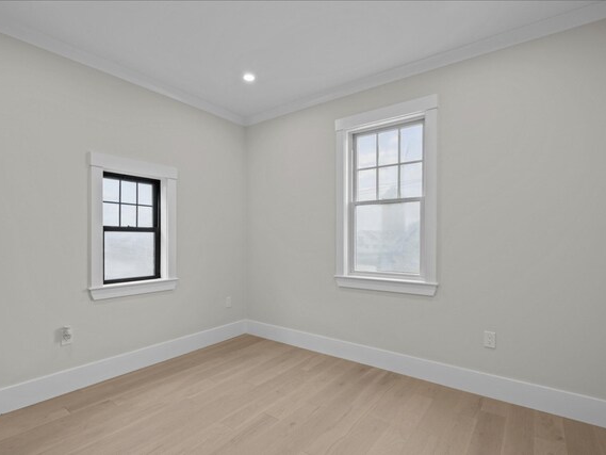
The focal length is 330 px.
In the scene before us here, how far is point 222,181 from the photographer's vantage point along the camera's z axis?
407cm

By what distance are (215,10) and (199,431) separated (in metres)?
2.84

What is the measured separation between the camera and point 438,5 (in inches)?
88.7

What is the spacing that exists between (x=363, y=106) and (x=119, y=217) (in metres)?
2.62

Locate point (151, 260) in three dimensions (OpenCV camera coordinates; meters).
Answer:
(-1.57, 0.34, 3.49)

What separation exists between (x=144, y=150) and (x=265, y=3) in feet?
6.00

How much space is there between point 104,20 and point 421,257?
3129 mm

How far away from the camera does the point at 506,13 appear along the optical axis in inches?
91.3

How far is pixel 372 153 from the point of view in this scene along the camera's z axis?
3378 mm

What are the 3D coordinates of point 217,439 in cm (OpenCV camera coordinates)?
(-53, 133, 209)

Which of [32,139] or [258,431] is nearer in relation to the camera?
[258,431]

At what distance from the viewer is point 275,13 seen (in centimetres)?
235

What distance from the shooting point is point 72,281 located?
9.16 ft

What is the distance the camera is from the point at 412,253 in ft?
10.1

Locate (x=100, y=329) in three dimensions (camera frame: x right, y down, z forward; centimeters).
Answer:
(-178, 90, 296)

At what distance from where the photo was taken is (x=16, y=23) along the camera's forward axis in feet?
8.11

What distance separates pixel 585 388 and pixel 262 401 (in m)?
2.28

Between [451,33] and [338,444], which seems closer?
[338,444]

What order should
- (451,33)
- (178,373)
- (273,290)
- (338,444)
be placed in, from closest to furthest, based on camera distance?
(338,444)
(451,33)
(178,373)
(273,290)

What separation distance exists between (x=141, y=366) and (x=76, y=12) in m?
2.96

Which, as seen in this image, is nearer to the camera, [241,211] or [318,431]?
[318,431]

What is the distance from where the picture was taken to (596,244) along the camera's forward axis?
7.28 ft

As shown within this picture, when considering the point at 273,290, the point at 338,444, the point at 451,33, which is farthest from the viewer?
the point at 273,290
